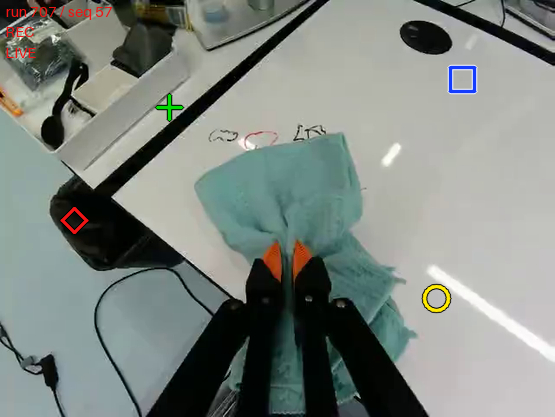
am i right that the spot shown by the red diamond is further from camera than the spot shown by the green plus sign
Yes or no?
Yes.
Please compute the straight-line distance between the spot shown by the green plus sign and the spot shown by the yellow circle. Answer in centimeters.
Approx. 46.7 cm.
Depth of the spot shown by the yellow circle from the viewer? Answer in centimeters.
Approx. 20.7 cm.
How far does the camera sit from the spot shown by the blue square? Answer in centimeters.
Approx. 31.1 cm.
